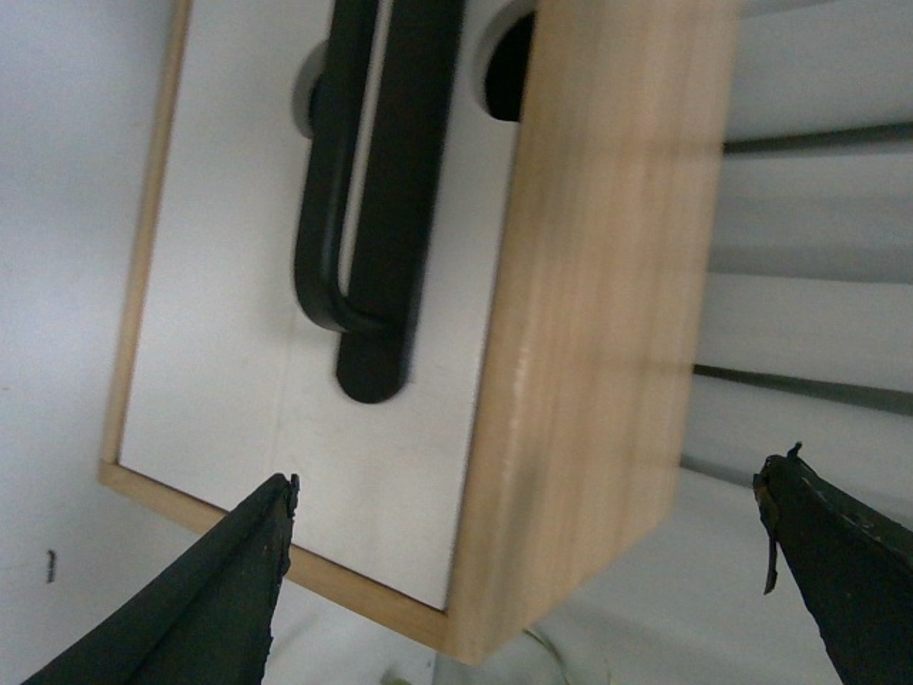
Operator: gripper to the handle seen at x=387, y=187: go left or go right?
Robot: left
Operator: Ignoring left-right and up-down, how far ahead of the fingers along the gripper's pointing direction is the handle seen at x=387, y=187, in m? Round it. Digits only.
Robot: 0.09
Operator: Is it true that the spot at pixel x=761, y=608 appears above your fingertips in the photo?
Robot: no
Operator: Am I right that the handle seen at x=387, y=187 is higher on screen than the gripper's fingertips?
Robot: yes
